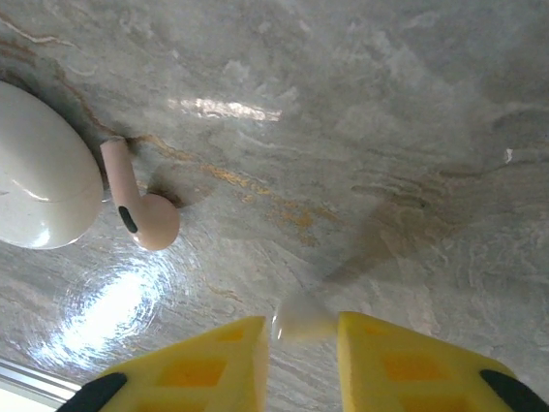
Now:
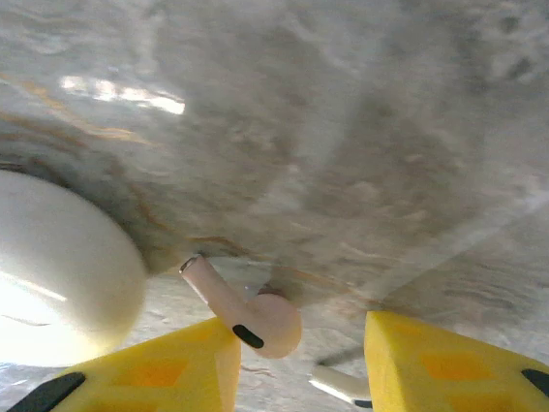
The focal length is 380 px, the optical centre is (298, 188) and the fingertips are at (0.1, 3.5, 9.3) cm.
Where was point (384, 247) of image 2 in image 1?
[277, 135]
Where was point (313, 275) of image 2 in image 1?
[229, 173]
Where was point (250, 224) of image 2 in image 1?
[164, 119]
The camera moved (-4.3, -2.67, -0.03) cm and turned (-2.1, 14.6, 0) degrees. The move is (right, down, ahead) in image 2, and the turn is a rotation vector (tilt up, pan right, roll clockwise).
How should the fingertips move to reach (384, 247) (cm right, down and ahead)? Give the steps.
Same point in image 1: (277, 135)
Lens distortion: small
With the camera's turn undone = (277, 135) rotated by (2.1, -14.6, 0) degrees = (176, 118)
Parallax in x = 176 - 384 = -208 px
Pixels from centre = 176 - 298 = -122 px
Depth = (focal length * move right - pixels from centre * move ahead) / parallax = (380 * (-4.3) - (-122) * (-0.03)) / (-208) = (-1634 - 3.66) / (-208) = -1637.66 / (-208) = 7.9 cm
Right of the camera = (x - centre x) * depth / focal length = (384 - 298) * 7.9 / 380 = 1.8 cm
Down from the camera = (y - centre y) * depth / focal length = (247 - 188) * 7.9 / 380 = 1.2 cm
From the fingertips = (right, down, depth) - fingertips = (1.8, 1.2, 7.9) - (0.1, 3.5, 9.3) = (1.7, -2.3, -1.4) cm
If I closed now, would that point be between the fingertips? no
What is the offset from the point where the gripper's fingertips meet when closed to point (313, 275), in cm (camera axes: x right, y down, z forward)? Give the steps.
Same point in image 1: (229, 173)
Lens distortion: small
With the camera's turn undone = (229, 173) rotated by (2.1, -14.6, 0) degrees = (121, 157)
Parallax in x = 121 - 313 = -192 px
Pixels from centre = 121 - 298 = -177 px
Depth = (focal length * move right - pixels from centre * move ahead) / parallax = (380 * (-4.3) - (-177) * (-0.03)) / (-192) = (-1634 - 5.31) / (-192) = -1639.31 / (-192) = 8.5 cm
Right of the camera = (x - centre x) * depth / focal length = (313 - 298) * 8.5 / 380 = 0.3 cm
Down from the camera = (y - centre y) * depth / focal length = (275 - 188) * 8.5 / 380 = 1.9 cm
From the fingertips = (right, down, depth) - fingertips = (0.3, 1.9, 8.5) - (0.1, 3.5, 9.3) = (0.2, -1.6, -0.8) cm
If I closed now, would that point be between the fingertips? maybe
